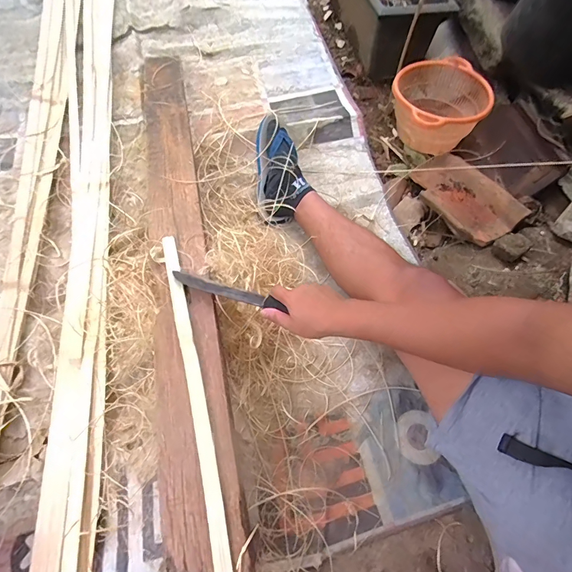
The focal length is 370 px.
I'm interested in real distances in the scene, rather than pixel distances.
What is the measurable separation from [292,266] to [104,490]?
0.53 meters

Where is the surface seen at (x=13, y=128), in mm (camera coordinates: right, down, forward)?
(-706, -406, 1029)

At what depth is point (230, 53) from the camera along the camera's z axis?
1178mm

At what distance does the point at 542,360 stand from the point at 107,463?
0.65 metres

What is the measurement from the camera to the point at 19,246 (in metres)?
0.84

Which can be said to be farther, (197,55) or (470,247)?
(197,55)

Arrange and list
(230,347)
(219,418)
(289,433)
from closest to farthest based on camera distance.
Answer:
(219,418) < (289,433) < (230,347)

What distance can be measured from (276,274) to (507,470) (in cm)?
52.3

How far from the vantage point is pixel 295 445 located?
61.0cm

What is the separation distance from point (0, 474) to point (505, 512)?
768 millimetres

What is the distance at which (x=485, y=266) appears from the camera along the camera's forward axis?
0.80 m

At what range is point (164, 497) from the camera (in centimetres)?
48.4

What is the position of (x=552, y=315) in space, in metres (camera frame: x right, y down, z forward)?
(0.272, 0.031, 0.358)

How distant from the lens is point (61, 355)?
71.7 centimetres

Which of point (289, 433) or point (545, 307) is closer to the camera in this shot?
point (545, 307)

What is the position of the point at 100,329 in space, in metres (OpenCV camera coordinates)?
(-0.356, 0.086, 0.733)

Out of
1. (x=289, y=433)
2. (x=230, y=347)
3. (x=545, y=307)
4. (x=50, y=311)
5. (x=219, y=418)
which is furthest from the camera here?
(x=50, y=311)

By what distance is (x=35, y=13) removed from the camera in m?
1.22

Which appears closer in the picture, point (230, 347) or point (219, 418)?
point (219, 418)

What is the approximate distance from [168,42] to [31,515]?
1.25m

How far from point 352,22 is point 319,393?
107.6 centimetres

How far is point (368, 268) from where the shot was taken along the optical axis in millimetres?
689

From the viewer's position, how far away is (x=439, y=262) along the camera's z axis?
0.81 m
